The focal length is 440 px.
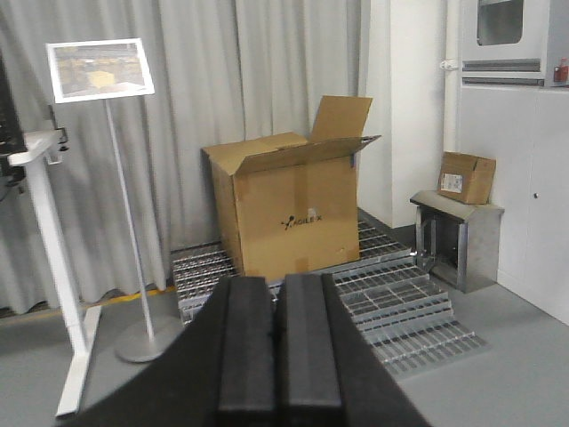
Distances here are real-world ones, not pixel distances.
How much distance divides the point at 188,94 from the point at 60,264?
0.925m

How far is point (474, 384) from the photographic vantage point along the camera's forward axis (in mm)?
1393

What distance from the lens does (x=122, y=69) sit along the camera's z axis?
4.740 feet

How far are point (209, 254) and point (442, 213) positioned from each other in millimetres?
1047

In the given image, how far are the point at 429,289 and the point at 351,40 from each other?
3.956 feet

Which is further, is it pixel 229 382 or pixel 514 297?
pixel 514 297

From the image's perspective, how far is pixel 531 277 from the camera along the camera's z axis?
1.767m

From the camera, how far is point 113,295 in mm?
2112

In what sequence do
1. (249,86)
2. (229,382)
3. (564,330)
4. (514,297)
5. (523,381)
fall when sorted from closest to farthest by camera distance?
(229,382)
(523,381)
(564,330)
(514,297)
(249,86)

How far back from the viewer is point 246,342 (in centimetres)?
8.6

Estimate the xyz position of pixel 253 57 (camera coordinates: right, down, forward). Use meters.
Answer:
(-0.098, -0.640, 2.070)

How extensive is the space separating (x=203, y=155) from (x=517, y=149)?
1.352 meters

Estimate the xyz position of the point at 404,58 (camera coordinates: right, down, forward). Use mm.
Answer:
(617, -645, 2105)

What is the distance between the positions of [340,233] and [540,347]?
2.563 ft

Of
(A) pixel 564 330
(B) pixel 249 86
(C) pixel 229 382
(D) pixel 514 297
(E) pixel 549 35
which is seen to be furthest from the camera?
(B) pixel 249 86

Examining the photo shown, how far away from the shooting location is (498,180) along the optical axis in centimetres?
185.0

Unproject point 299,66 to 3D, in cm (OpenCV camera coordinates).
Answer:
(11.8, -61.4, 212.4)

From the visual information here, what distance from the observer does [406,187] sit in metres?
2.298

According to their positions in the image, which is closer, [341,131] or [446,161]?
[341,131]

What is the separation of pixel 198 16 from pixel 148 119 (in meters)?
0.507

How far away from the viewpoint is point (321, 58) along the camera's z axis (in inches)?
82.71

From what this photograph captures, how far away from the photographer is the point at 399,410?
6.9 centimetres
